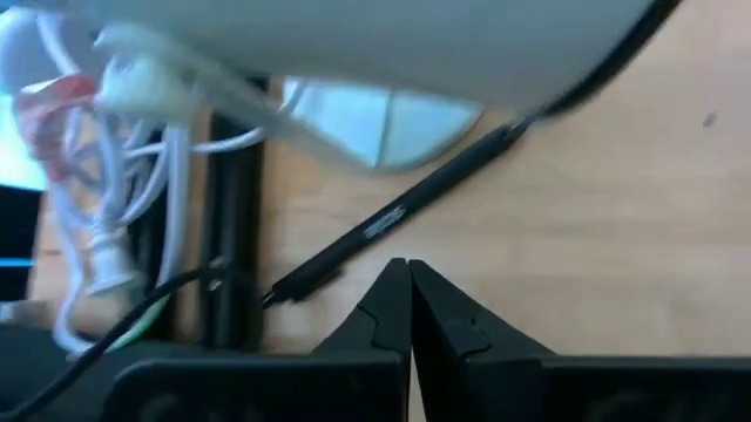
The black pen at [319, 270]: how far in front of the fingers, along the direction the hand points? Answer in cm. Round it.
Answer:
approximately 6 cm
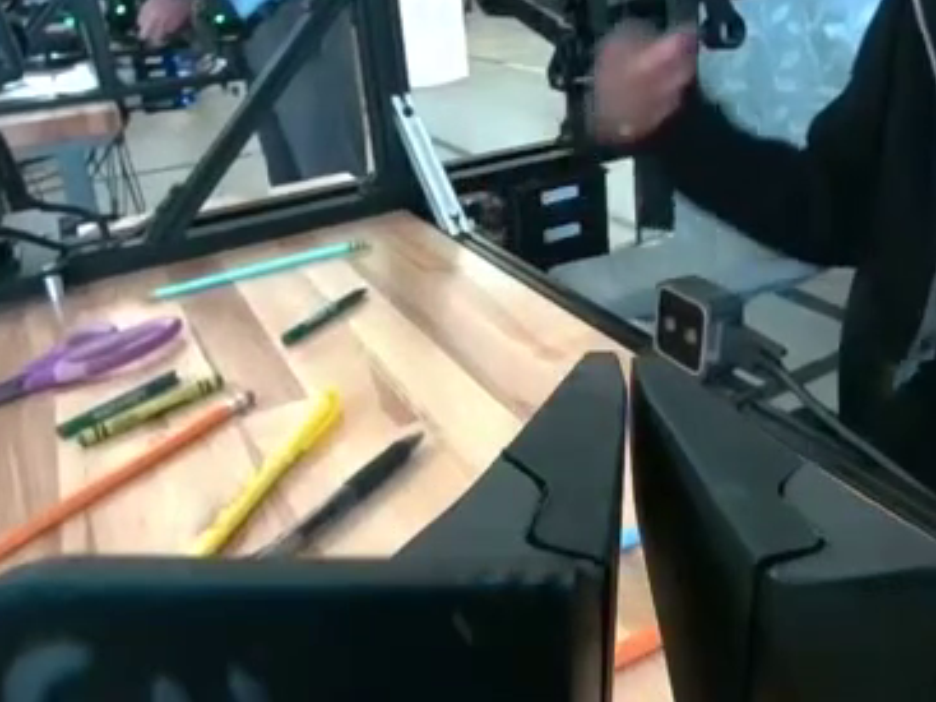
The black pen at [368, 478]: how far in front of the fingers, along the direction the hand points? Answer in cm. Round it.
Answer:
approximately 24 cm
